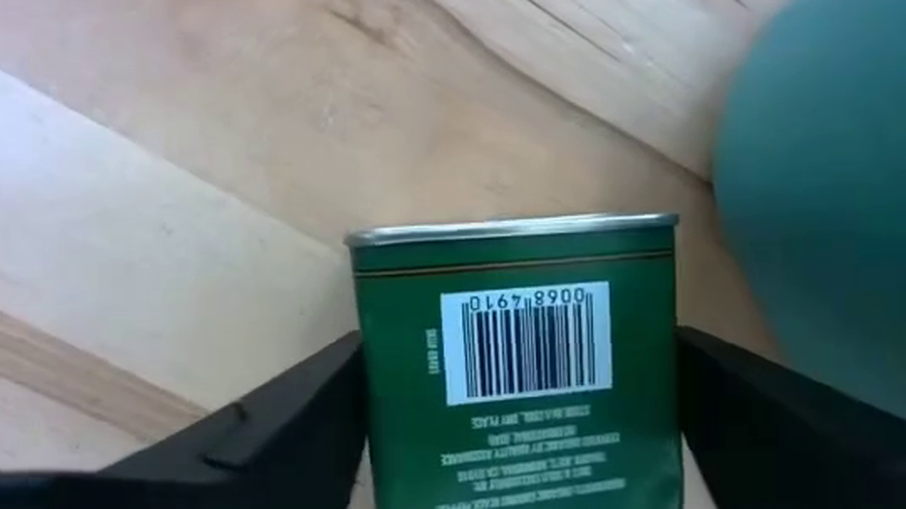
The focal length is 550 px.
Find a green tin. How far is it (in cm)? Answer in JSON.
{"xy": [518, 406], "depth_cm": 9.5}
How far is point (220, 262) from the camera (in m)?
0.117
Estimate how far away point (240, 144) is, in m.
0.115
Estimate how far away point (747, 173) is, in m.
0.114
